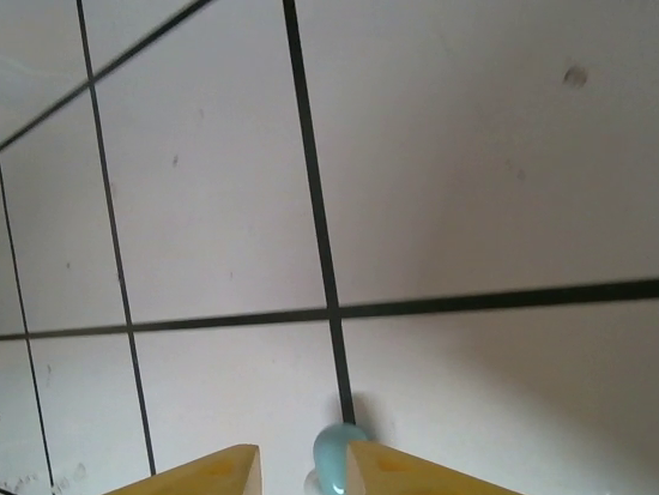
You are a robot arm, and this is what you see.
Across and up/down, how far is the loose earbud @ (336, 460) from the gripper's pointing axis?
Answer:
Right: 0.009 metres / down: 0.021 metres.
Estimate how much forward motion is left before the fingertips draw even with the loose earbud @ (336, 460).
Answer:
Approx. 0.022 metres.
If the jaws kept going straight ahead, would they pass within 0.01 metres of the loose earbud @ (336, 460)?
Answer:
No.
